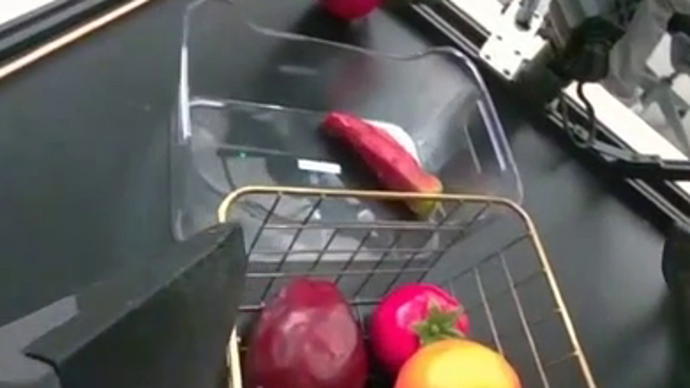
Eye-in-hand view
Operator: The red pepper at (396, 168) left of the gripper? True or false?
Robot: True.
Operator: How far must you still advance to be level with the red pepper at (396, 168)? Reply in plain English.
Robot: 36.7 cm from the fingertips.
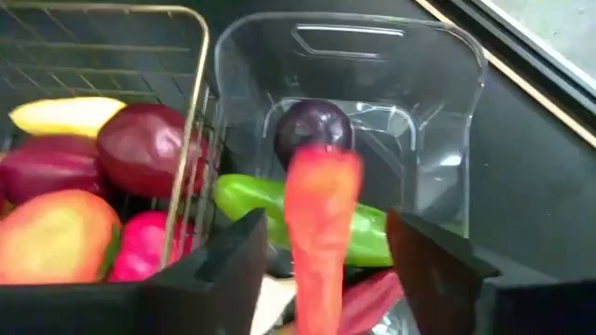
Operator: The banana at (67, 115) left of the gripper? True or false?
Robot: True.
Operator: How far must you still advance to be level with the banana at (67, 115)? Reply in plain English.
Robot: 17.0 cm from the fingertips.
